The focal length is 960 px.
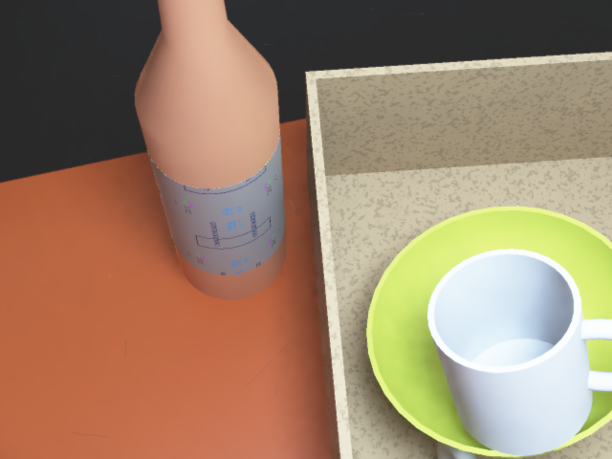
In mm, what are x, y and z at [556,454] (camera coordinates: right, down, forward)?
(156, 141, 603)

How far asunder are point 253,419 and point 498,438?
0.182 meters

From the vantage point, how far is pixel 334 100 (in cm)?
61.8

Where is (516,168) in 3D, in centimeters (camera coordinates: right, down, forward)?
(15.3, -4.4, 70.1)

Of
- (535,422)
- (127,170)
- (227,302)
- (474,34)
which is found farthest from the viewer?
(474,34)

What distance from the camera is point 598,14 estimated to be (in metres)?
0.991

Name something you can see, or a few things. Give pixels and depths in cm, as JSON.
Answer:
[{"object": "mug", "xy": [519, 328], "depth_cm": 53.5}]

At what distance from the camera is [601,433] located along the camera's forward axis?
0.609m

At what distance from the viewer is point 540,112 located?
2.124 feet

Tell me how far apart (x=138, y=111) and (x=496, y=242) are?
0.782 ft

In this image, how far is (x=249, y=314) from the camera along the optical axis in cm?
65.2

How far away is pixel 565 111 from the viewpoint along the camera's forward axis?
648mm

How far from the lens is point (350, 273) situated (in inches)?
26.10

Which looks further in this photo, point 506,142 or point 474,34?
point 474,34

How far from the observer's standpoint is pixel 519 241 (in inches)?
23.48

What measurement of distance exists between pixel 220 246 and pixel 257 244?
0.085ft

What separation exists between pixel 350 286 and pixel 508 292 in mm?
165
